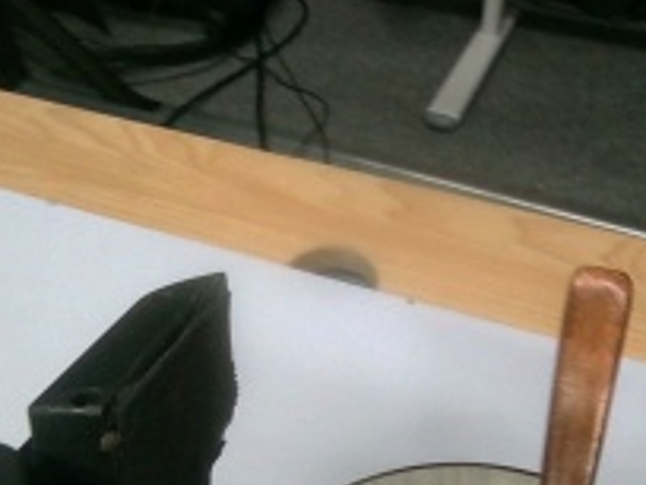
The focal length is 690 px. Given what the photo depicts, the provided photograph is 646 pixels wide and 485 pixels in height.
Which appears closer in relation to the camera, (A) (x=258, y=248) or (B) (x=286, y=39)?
(A) (x=258, y=248)

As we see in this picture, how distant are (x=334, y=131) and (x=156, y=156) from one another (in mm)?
1063

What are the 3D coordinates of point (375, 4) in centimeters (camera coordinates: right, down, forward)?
(14.3, -62.2, 184.7)

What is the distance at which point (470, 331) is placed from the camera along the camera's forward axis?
30.6cm

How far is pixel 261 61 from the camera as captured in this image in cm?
166.5

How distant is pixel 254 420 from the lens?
0.929ft

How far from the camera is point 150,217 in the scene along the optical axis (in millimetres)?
407

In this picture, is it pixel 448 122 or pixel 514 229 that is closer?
pixel 514 229

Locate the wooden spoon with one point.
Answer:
[574, 448]

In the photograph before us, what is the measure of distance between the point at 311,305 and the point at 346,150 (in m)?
1.14

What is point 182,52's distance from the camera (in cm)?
162.5

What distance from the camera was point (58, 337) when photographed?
32.1 centimetres

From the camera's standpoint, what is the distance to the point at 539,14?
178.3 cm

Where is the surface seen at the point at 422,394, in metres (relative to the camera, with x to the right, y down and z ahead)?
(0.042, 0.064, 0.285)

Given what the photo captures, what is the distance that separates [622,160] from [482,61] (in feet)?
1.29

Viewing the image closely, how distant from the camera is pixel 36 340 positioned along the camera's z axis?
0.32 meters

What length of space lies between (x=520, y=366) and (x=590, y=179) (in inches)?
45.54

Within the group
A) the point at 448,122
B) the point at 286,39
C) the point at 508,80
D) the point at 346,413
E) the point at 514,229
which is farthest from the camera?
the point at 286,39
